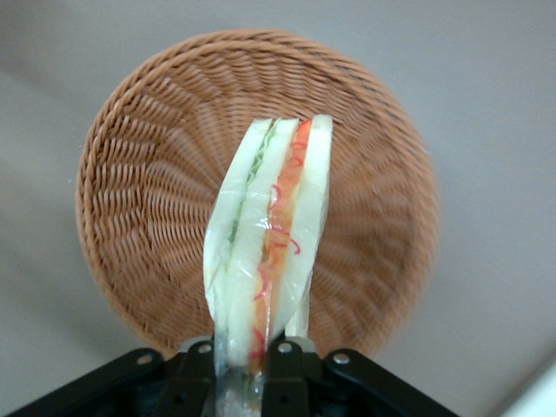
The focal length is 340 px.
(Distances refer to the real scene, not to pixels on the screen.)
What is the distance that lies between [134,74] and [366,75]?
173 millimetres

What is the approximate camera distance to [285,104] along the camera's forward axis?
0.941 ft

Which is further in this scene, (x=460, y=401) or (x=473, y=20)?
(x=460, y=401)

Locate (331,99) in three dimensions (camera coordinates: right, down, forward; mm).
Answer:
(40, -89, 263)

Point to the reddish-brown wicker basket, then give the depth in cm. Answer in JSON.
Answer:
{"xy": [130, 191], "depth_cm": 31.2}

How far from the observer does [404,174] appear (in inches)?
9.84

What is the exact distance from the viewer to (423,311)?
1.061ft

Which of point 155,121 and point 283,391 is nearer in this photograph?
point 283,391

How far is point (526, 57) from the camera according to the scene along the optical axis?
0.270 m

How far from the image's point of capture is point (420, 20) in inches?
10.76

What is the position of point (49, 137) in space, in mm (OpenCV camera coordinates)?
(-230, -75, 334)

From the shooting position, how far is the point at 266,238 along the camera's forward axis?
5.38 inches

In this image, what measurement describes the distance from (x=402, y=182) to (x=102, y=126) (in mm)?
239

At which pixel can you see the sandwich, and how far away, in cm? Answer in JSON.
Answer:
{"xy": [265, 253], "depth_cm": 13.4}

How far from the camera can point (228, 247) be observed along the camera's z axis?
5.34 inches

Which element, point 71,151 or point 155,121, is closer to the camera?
point 155,121

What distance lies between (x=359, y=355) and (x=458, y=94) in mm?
257

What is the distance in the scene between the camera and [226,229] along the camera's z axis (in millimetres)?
140

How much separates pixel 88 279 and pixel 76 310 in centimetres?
4.3
